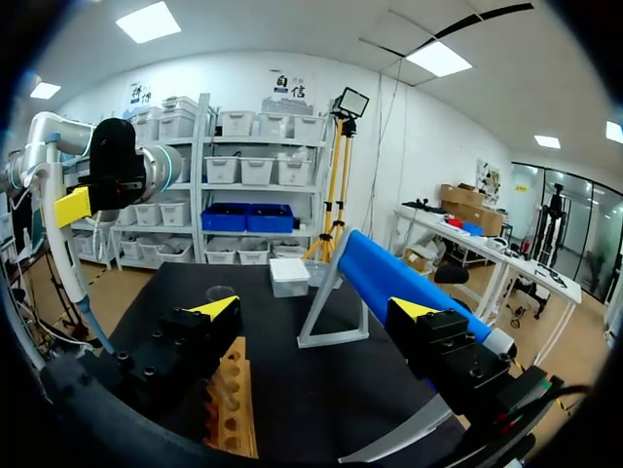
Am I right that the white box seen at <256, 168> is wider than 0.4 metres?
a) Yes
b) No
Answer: b) No
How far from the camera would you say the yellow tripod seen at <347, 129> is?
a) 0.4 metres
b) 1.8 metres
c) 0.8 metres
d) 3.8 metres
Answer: b) 1.8 metres
